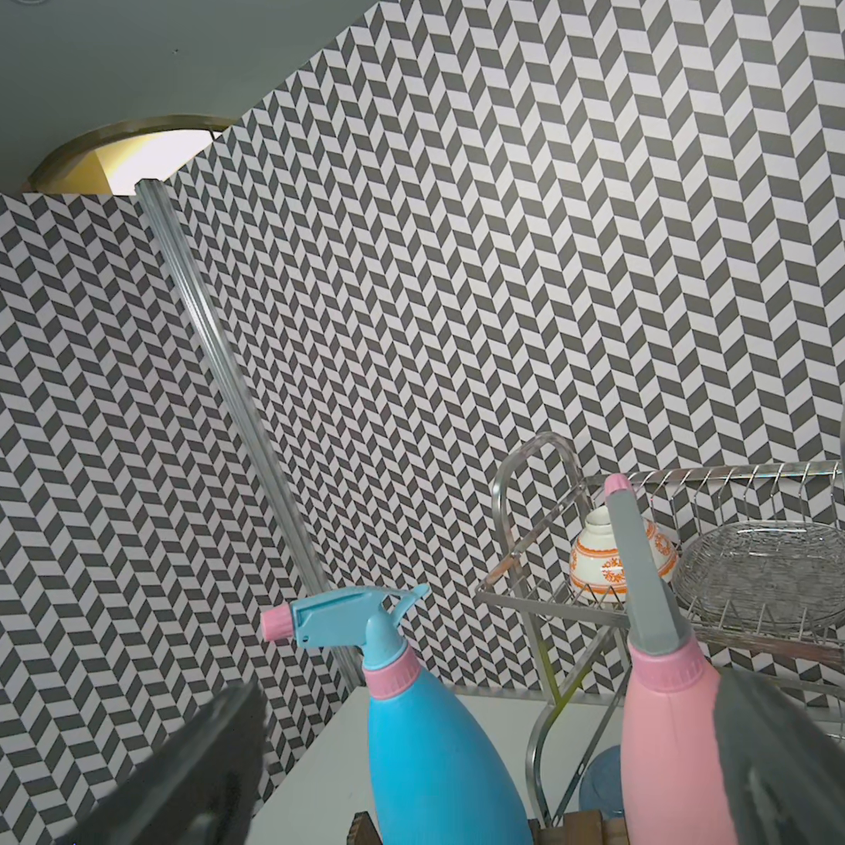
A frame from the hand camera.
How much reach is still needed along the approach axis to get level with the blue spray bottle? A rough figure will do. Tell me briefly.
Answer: Approx. 4 inches.
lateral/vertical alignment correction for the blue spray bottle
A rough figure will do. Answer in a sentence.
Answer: You'd go 0 inches left and 8 inches down.
